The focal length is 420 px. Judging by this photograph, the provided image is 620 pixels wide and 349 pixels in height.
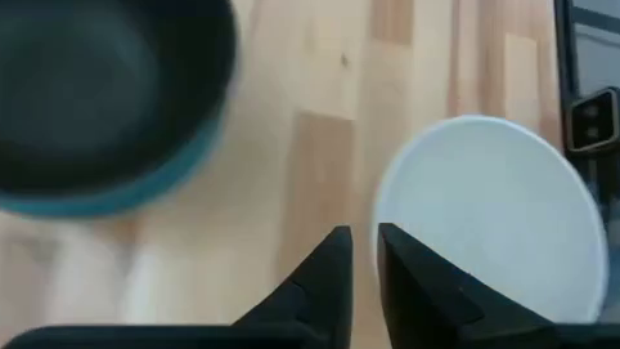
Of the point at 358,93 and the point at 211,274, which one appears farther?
the point at 358,93

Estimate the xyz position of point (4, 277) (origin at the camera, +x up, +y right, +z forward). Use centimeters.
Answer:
(-6.1, -18.2, 25.3)

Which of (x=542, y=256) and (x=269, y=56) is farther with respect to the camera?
(x=269, y=56)

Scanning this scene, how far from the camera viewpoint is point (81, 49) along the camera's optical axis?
21.9cm

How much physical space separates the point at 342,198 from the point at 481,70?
0.170m

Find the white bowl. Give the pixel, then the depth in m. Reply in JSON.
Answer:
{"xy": [501, 218], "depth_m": 0.299}

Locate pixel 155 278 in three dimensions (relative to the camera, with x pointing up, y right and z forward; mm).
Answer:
(-66, -98, 267)

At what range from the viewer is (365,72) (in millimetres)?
329

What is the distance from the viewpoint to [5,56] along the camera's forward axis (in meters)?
0.203

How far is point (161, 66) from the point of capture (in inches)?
8.88

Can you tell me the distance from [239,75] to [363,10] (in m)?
0.119

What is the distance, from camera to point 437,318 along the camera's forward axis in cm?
6.3

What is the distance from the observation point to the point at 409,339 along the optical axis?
7.8 cm

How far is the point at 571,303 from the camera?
0.796 feet

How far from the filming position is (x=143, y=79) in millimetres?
228

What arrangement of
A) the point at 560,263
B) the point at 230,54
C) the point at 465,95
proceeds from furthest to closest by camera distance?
the point at 465,95, the point at 560,263, the point at 230,54

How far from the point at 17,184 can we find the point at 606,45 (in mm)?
1770
